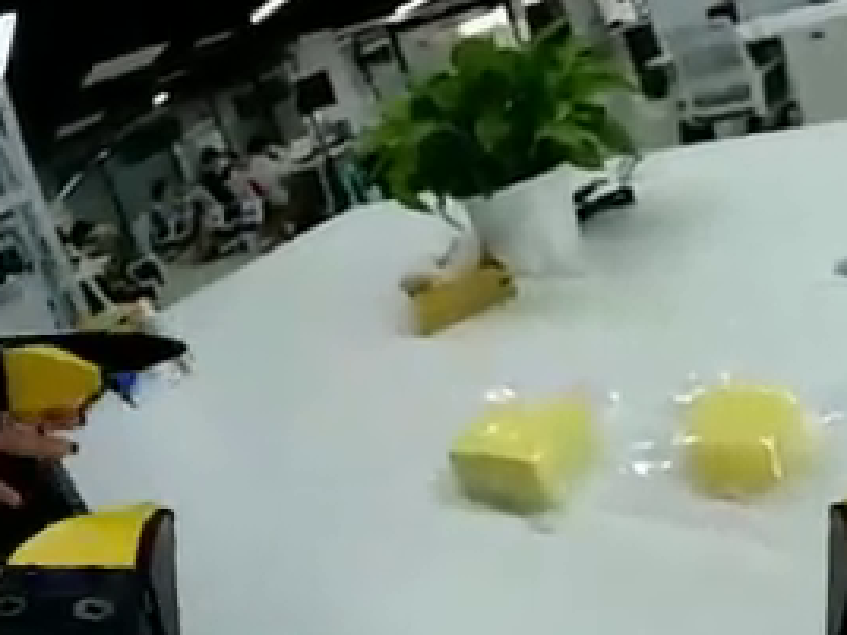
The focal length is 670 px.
Turning the image 90 degrees clockwise, in which half would the round yellow silicone block at 744,437 land, bottom or top?
(a) top
(b) bottom
Answer: (b)
A crop window is centered on the smaller yellow block at 519,456. To re-center it on the round yellow silicone block at 744,437, which way should it slide, left or right?
(a) right
(b) left
Answer: (a)
If the plant rested centered on top of the round yellow silicone block at 744,437, would it hide the round yellow silicone block at 744,437 from a camera looking straight down?
(a) yes
(b) no
Answer: (a)
Which statement about distance from the camera is false: the plant is nearer or the smaller yellow block at 519,456 is nearer?
(a) the smaller yellow block is nearer
(b) the plant is nearer
Answer: (b)
Which would hide a smaller part of the camera image when carried close to the lens, the plant or the round yellow silicone block at 744,437?
(a) the round yellow silicone block
(b) the plant
Answer: (a)
